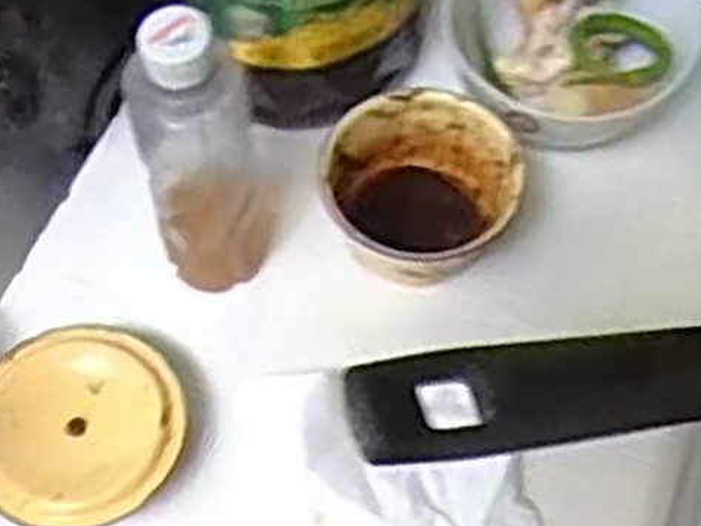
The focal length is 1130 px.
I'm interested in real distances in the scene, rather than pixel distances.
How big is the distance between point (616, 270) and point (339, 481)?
230 millimetres

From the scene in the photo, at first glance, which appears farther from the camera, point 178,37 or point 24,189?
point 24,189

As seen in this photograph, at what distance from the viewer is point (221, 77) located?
52.3 cm

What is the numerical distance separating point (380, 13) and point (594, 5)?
131mm

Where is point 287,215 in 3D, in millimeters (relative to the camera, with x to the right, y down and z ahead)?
(-37, -27, 679)

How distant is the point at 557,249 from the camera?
68.9 centimetres

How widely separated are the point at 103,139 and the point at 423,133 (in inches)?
7.66

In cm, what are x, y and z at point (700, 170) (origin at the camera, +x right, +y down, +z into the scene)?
(19.8, -5.1, 67.2)

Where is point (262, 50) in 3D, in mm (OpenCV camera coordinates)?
(-49, -115, 638)

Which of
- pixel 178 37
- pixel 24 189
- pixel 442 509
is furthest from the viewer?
pixel 24 189

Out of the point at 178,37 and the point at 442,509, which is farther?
the point at 442,509

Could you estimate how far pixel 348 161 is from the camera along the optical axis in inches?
25.74

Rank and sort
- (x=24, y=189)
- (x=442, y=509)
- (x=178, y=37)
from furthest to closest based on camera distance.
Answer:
1. (x=24, y=189)
2. (x=442, y=509)
3. (x=178, y=37)

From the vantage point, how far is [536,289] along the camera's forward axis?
0.69 meters

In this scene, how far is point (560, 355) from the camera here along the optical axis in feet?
1.07

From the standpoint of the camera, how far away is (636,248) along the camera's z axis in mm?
686

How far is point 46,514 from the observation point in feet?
1.80

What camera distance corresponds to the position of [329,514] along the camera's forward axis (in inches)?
22.42

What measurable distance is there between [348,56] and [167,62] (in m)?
0.17

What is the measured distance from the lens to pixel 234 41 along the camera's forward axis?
0.63 m

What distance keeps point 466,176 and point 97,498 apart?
275 millimetres

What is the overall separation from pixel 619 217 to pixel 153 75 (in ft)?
1.00
